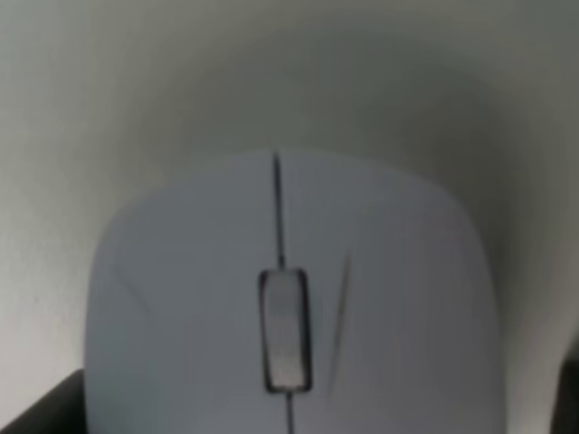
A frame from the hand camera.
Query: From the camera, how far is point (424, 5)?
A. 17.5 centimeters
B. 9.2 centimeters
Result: B. 9.2 centimeters
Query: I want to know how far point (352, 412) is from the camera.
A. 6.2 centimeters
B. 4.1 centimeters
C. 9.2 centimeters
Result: C. 9.2 centimeters
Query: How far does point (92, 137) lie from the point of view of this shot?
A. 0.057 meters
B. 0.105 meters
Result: B. 0.105 meters
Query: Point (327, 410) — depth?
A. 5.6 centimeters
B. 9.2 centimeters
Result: B. 9.2 centimeters
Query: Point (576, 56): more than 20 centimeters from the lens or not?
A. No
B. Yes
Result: A. No
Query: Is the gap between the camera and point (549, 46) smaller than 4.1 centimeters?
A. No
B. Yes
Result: A. No
